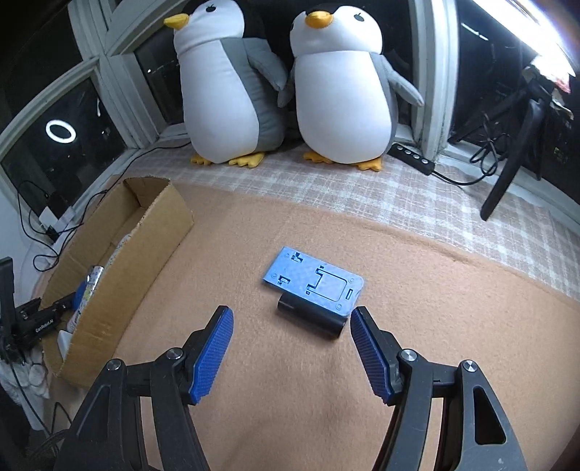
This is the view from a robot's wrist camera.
The spot at pixel (183, 208) is at a depth of 22.9 cm.
The camera is separated from the spot at pixel (268, 116) by 26.2 cm.
Of the spot at pixel (192, 202) and the spot at pixel (450, 387), the one farther from the camera is the spot at pixel (192, 202).
Compared with the spot at pixel (327, 73), the spot at pixel (318, 112) is farther from the lens by 3.8 cm.
The distance between the lens and the spot at pixel (328, 278) is 17.6 cm.
Straight-line distance, the spot at pixel (318, 112) to the spot at pixel (327, 73): 4.9 cm.
The vector from the spot at pixel (192, 202) to the spot at pixel (450, 387) has a length of 32.1 cm.
